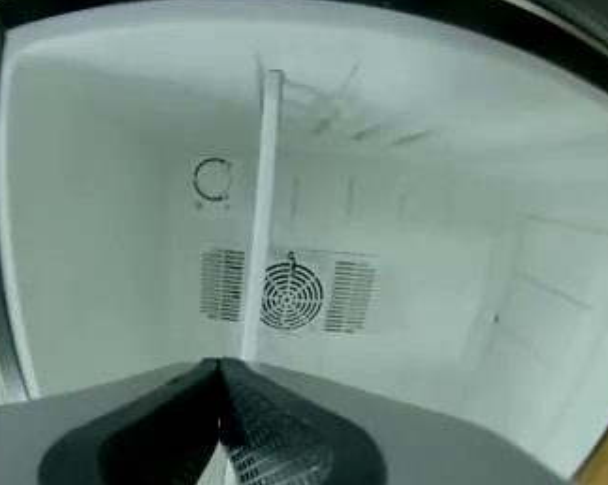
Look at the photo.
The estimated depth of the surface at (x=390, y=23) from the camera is 8 cm.
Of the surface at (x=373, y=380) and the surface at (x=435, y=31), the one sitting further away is the surface at (x=373, y=380).
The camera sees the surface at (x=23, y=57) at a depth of 6 cm.
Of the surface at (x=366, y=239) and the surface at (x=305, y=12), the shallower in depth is the surface at (x=305, y=12).
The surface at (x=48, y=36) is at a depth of 6 cm.
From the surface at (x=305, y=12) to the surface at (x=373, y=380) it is 38 cm.
